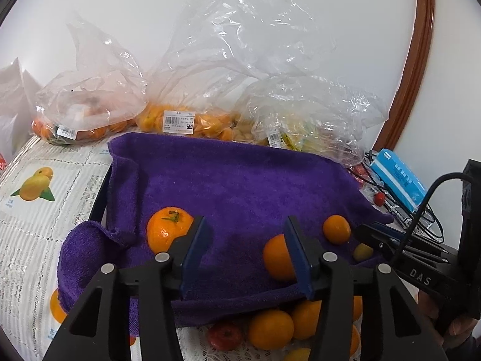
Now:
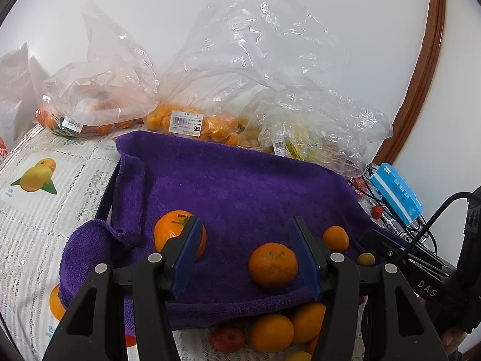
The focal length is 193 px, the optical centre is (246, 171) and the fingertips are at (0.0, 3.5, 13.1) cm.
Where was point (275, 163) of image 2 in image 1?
[271, 155]
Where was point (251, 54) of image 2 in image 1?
[231, 45]
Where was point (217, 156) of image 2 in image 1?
[211, 152]
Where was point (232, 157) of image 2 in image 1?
[226, 152]
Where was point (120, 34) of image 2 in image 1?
[105, 40]
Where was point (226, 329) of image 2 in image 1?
[222, 326]
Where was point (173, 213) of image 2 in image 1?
[164, 210]
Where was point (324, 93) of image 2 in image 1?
[314, 80]
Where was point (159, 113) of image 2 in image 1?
[152, 114]
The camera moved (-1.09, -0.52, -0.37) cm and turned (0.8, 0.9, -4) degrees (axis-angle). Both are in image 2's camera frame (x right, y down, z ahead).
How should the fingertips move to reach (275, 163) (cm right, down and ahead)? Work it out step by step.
In image 1: (271, 155)
Lens distortion: small
With the camera's turn undone = (271, 155) rotated by (-0.8, -0.9, 4) degrees = (269, 159)
Shift in x = 269 - 275 = -6 px, too small to triangulate
Estimated depth ≈ 29.0 cm
Right of the camera = (x - centre x) × depth / focal length = (275 - 246) × 29.0 / 193 = 4.4 cm
Down from the camera = (y - centre y) × depth / focal length = (163 - 171) × 29.0 / 193 = -1.2 cm
Offset = (right, down, depth) - fingertips = (4.4, -1.2, 29.0) - (0.0, 3.5, 13.1) = (4.4, -4.7, 15.9) cm
If I closed now, would that point be between the fingertips? no
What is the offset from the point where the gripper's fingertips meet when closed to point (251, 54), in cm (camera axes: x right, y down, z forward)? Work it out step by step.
In image 1: (231, 45)
Lens distortion: too large to triangulate
Estimated depth ≈ 14.2 cm
Right of the camera ≈ 0.4 cm
Down from the camera ≈ -10.0 cm
Offset = (right, down, depth) - fingertips = (0.4, -10.0, 14.2) - (0.0, 3.5, 13.1) = (0.4, -13.5, 1.1) cm
If I closed now, would that point be between the fingertips? no
